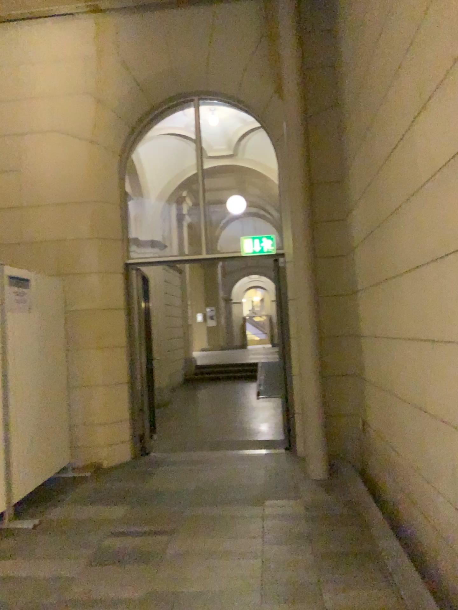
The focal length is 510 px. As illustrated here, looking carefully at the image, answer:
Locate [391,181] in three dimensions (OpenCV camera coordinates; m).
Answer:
(0.97, -0.70, 3.04)

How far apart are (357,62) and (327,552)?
11.2ft

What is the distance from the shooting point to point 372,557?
2.92 m

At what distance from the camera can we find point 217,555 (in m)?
3.06

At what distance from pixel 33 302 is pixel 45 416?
106 centimetres

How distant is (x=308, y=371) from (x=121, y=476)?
2041mm

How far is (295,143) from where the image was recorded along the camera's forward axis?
186 inches

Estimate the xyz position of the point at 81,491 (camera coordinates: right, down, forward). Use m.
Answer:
(-1.29, 1.69, 4.48)

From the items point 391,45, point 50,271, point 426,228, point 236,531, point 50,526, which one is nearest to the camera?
point 426,228

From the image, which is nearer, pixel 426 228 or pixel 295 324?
pixel 426 228

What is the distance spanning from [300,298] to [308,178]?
3.70 feet

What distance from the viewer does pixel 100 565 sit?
3002mm

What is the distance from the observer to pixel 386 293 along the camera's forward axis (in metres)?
3.34

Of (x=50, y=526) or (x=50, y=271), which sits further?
(x=50, y=271)

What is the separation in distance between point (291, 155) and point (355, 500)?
2.99m

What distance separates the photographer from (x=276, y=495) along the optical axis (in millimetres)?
4098

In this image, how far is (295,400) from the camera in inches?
182

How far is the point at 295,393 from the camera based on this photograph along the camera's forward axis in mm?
4602

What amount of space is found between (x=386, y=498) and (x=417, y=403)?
1188 millimetres

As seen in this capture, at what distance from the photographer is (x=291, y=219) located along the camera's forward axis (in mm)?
4629

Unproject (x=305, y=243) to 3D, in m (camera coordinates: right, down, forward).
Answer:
(0.71, -0.50, 4.64)

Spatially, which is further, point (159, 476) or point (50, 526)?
point (159, 476)

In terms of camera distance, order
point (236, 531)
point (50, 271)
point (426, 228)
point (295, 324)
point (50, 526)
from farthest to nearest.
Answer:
point (50, 271)
point (295, 324)
point (50, 526)
point (236, 531)
point (426, 228)
